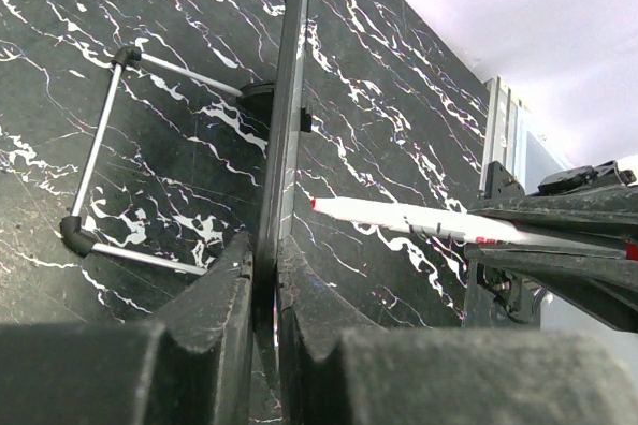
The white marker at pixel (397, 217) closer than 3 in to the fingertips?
yep
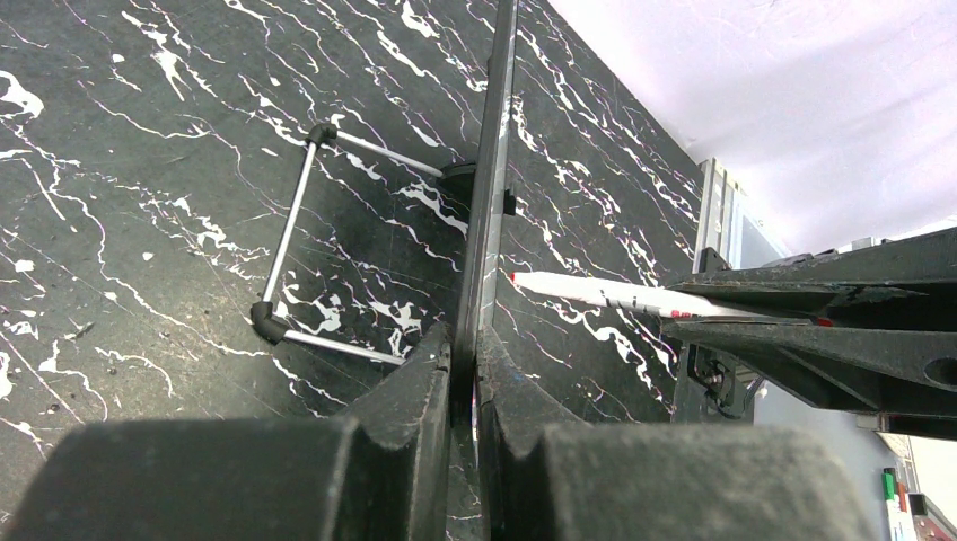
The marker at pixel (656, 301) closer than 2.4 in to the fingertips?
nope
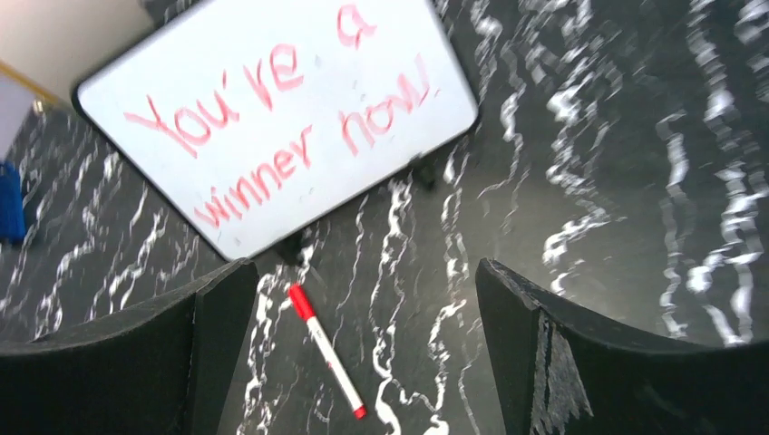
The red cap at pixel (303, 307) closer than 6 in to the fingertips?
nope
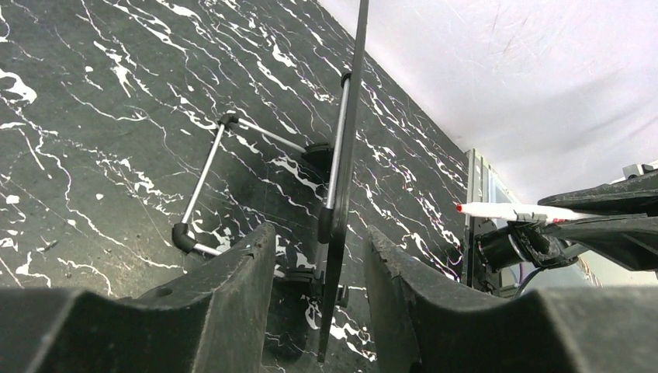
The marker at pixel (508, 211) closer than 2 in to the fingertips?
nope
